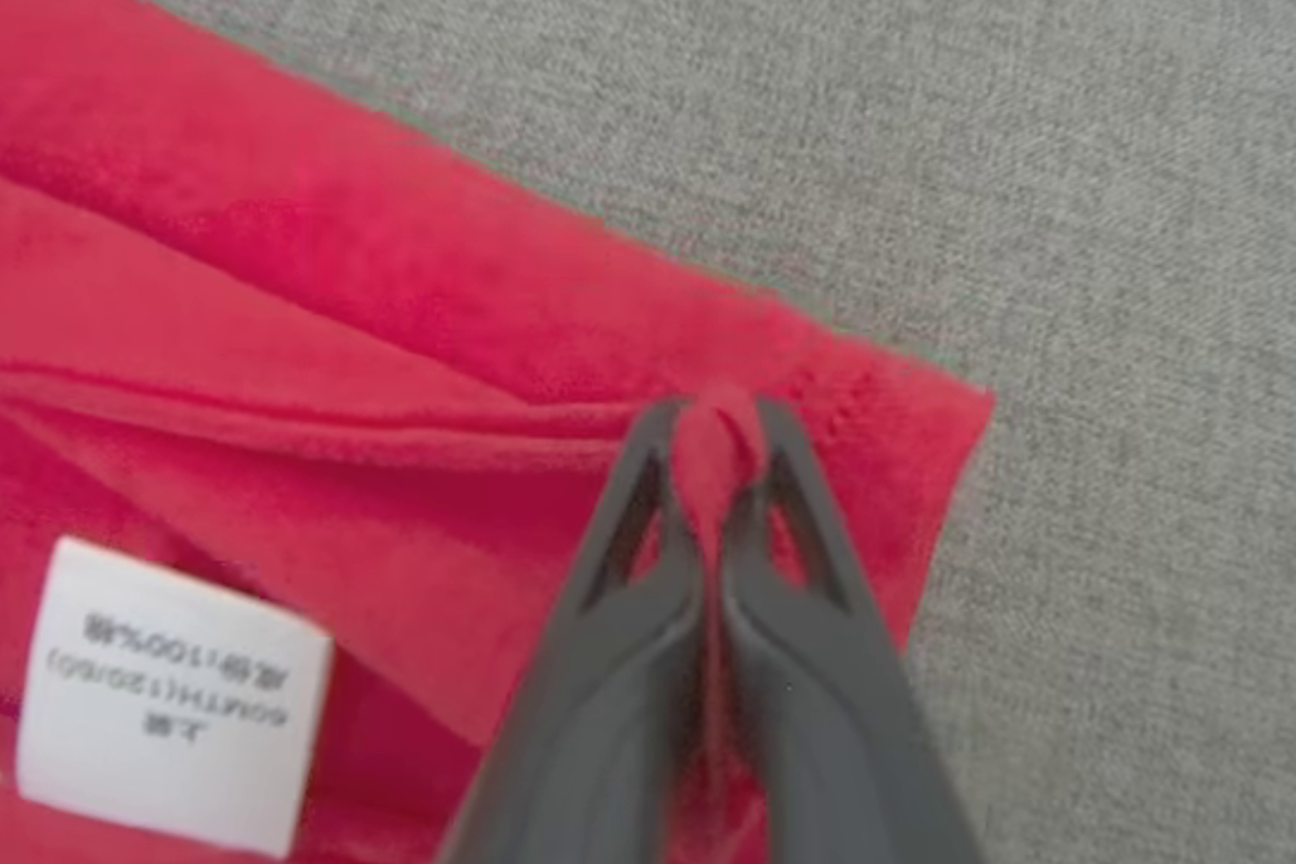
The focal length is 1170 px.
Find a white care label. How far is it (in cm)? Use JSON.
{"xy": [173, 693], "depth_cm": 10.0}
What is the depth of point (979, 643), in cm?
13.1
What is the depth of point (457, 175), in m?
0.13
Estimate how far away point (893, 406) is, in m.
0.12
